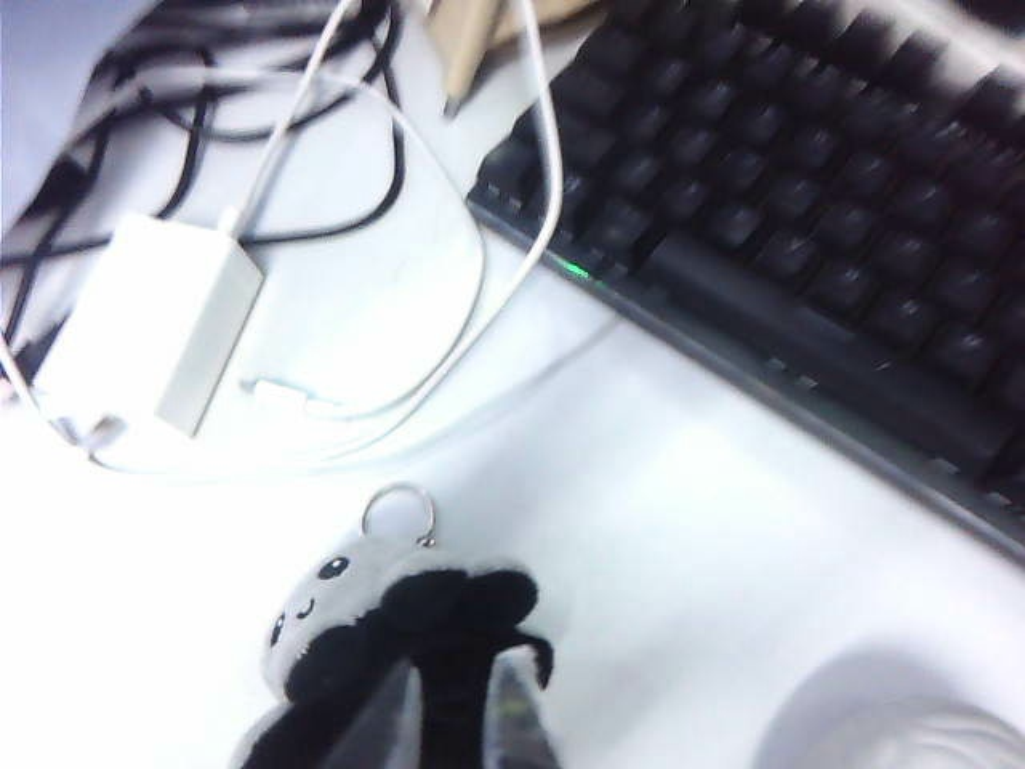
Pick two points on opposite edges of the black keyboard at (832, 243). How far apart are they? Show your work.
True size ≈ 12.4 cm
Opposite edges: (748, 383), (937, 72)
Apparent size = √((937 - 748)² + (383 - 72)²) = 364 px
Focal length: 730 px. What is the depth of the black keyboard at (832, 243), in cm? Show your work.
Distance from the camera = focal length · true size / apparent size = 730 · 12.4 / 364 = 24.9 cm
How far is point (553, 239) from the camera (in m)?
0.26
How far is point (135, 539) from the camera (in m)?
0.25
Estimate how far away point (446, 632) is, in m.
0.17
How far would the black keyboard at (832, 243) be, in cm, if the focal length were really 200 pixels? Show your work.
Distance from the camera = focal length · true size / apparent size = 200 · 12.4 / 364 = 6.8 cm
